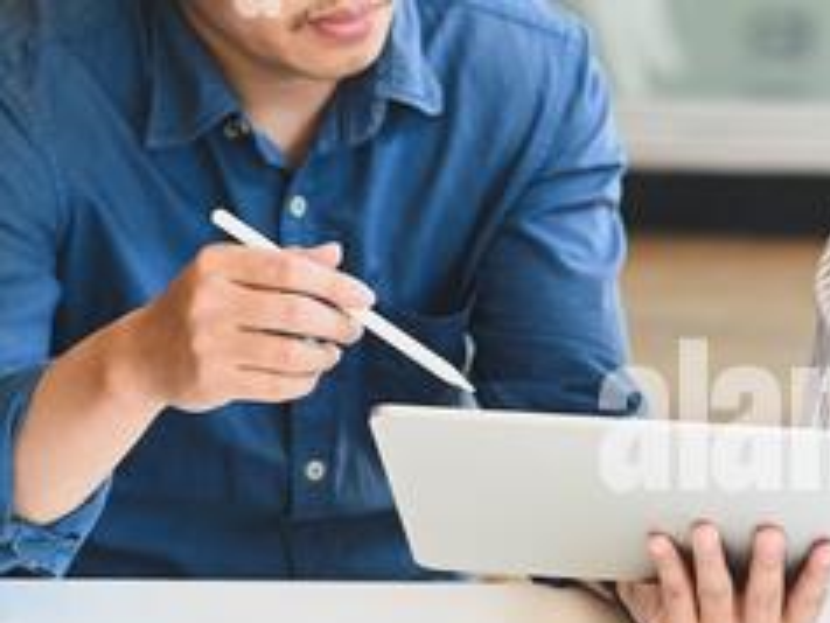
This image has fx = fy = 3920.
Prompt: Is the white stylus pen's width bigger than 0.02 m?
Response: nope

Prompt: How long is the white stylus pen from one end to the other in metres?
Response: about 0.15 m

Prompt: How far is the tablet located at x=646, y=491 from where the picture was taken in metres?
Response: about 1.77 m

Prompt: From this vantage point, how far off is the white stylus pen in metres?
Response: about 1.80 m

